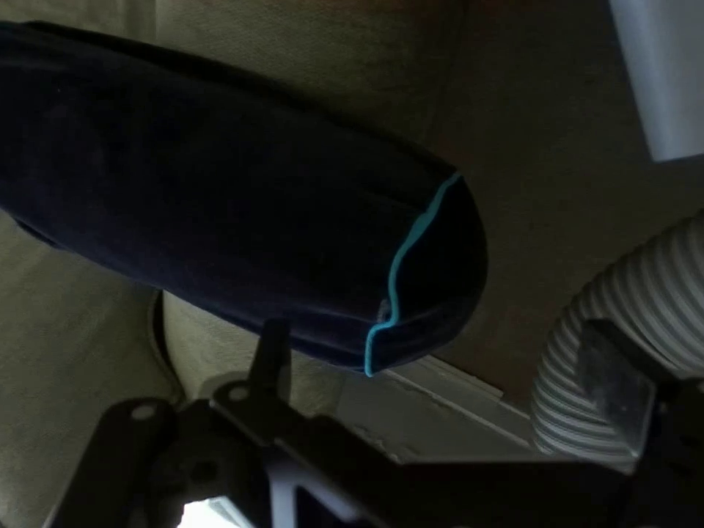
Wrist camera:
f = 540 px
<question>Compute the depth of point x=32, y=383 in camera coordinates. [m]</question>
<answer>0.577 m</answer>
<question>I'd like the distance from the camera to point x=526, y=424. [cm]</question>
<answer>129.5 cm</answer>
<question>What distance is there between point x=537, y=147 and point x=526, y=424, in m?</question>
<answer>0.666 m</answer>
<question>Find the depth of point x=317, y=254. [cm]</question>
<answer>28.1 cm</answer>
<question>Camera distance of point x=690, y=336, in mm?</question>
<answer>429 mm</answer>
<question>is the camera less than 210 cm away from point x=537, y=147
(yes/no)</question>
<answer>yes</answer>
